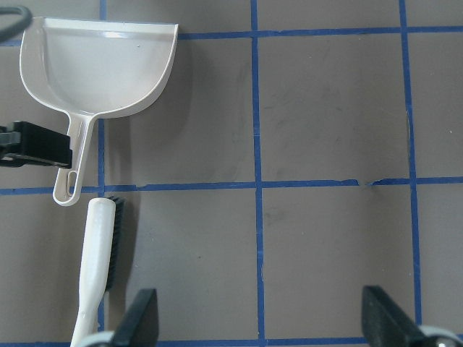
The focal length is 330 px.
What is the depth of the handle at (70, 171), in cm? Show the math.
Real size ≈ 12.5 cm
Endpoints: (64, 205), (82, 116)
Size in pixels = √((82 − 64)² + (205 − 116)²) = 91 px
Distance from the camera = focal length × real size ÷ size in pixels = 330 × 12.5 ÷ 91 = 45.3 cm
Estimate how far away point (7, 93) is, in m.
0.526
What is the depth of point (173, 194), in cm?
51.7
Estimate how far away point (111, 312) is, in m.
0.511
